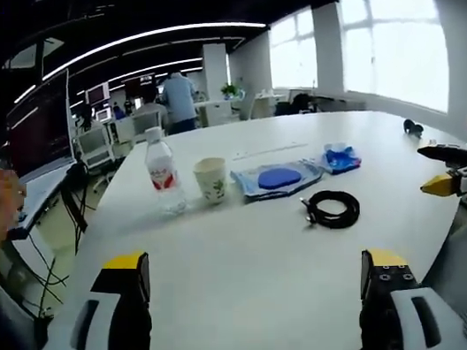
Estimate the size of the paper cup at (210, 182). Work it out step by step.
Real size ≈ 9.8 cm
Edges: (210, 157), (210, 202)
Size in the image = 202 − 157 = 45 px
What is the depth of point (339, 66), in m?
2.429
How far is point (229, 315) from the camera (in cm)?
17.4
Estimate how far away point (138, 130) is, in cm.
229.8
